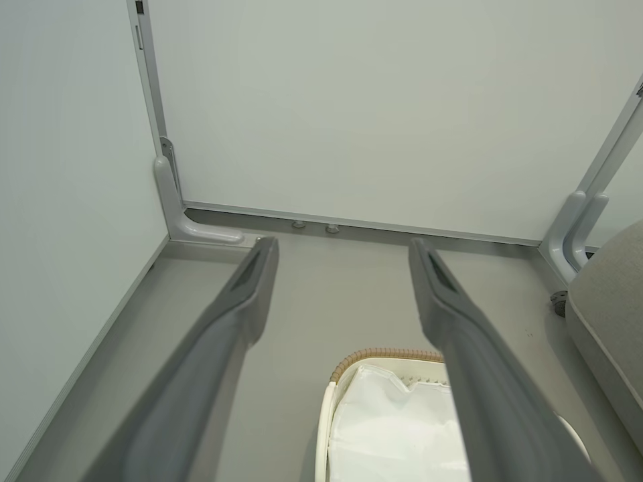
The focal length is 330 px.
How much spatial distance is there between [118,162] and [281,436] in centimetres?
48.8

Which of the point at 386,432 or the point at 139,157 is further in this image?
the point at 139,157

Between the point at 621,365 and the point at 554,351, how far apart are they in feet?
0.547

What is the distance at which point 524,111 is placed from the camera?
0.645m

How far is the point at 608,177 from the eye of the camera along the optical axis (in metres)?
0.727

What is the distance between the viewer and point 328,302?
2.341ft

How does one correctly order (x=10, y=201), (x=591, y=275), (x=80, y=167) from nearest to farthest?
(x=10, y=201) → (x=80, y=167) → (x=591, y=275)

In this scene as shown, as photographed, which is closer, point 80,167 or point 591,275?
point 80,167

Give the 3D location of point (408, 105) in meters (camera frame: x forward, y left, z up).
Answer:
(0.650, -0.180, 0.278)

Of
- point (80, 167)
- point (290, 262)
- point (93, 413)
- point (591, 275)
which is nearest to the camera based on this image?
point (80, 167)

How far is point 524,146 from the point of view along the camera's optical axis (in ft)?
2.272

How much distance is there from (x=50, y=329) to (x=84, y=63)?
33.4 centimetres

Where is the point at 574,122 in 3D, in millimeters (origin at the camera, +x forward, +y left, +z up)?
(654, -541, 254)

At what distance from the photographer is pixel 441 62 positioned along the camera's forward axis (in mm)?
599

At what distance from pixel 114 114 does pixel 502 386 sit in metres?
0.571

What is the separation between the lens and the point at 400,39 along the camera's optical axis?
57.8 cm

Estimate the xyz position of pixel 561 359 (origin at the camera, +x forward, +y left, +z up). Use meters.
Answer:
(0.649, -0.497, -0.247)

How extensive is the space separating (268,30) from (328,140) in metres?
0.236

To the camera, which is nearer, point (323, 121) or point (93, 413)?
point (93, 413)

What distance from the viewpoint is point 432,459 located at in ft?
1.458

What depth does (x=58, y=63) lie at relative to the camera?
357mm

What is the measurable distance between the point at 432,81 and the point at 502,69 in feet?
0.446

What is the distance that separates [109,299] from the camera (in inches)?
20.65
